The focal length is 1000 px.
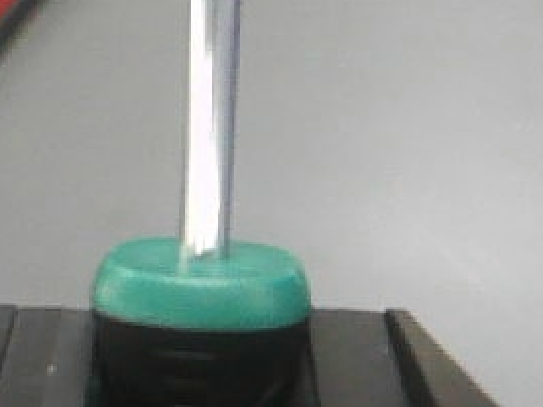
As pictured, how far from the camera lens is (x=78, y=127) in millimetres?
1711

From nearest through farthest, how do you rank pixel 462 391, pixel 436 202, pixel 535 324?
pixel 462 391, pixel 535 324, pixel 436 202

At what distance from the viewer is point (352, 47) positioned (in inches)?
72.13

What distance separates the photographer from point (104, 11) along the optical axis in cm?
194.1

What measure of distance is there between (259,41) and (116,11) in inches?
12.11

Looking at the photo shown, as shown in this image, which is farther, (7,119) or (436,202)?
(7,119)

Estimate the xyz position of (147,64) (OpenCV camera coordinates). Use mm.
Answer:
(-226, -255, 1821)

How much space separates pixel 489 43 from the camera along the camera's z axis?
1.829 m

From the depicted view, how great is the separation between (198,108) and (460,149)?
1.557m

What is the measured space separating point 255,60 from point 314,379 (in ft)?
5.594

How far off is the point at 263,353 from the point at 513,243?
4.727 ft

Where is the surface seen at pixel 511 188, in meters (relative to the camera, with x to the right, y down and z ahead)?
(0.367, -0.025, 1.583)

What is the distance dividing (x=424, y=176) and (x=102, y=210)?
508 millimetres

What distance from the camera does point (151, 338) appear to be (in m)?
0.113

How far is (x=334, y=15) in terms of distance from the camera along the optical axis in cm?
190.1

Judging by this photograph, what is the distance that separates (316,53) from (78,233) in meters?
0.569

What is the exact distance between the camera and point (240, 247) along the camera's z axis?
0.126m

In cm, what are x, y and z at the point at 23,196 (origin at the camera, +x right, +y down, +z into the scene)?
(-39.8, -1.1, 160.3)

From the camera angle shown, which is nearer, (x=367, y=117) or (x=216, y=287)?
(x=216, y=287)

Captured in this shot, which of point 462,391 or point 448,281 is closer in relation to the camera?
point 462,391

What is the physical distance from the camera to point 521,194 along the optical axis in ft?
5.170

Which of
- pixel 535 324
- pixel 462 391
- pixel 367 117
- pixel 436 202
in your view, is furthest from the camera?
pixel 367 117

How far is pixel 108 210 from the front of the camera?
5.171 ft
